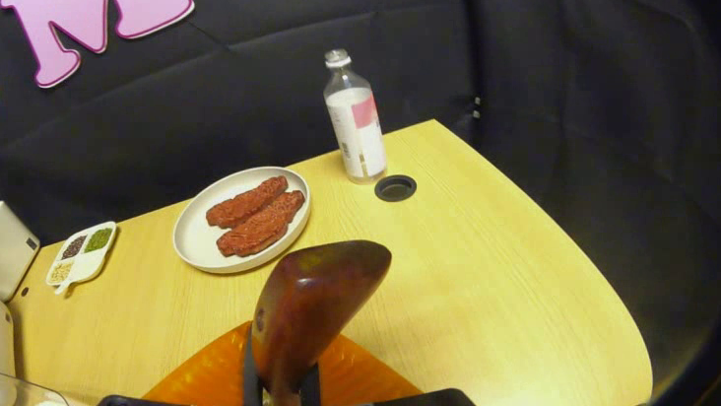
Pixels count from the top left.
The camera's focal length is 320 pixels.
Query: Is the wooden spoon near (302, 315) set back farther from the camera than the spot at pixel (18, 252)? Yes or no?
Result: No
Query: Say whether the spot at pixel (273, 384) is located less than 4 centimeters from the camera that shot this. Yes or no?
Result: No
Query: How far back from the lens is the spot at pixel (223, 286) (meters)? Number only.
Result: 0.331
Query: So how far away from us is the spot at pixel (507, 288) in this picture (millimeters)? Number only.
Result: 268
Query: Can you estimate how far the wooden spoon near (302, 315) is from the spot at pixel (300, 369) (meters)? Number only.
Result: 0.030
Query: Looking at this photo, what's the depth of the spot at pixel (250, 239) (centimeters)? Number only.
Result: 36.5
